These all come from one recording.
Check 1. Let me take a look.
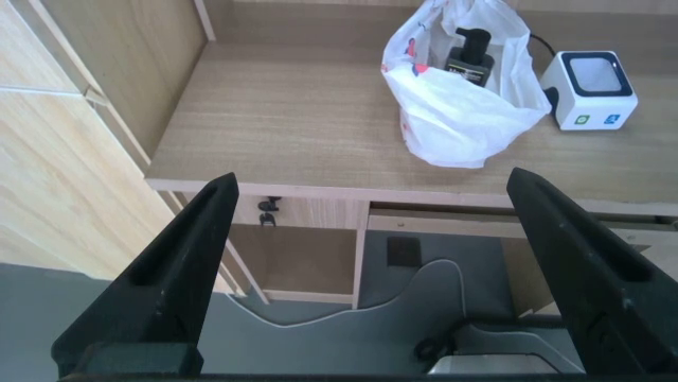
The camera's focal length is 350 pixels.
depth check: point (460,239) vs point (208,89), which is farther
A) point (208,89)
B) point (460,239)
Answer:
B
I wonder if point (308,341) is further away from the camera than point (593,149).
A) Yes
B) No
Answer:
A
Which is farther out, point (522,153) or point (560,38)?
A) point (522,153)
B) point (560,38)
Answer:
B
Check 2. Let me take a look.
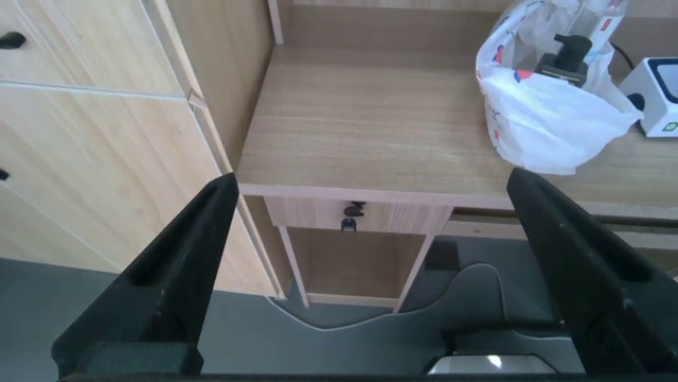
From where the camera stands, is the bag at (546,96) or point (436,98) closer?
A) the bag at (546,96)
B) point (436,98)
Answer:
A
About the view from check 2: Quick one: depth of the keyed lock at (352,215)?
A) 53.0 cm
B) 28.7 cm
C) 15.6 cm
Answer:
A
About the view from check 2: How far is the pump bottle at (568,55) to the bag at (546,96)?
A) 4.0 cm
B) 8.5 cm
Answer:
B
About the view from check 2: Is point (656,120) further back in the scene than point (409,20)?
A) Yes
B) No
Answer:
B
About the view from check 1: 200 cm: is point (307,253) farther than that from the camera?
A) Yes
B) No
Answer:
B
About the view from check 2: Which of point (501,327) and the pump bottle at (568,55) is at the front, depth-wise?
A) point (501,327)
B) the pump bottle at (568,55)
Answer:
B
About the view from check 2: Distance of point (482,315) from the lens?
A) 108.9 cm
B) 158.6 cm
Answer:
A
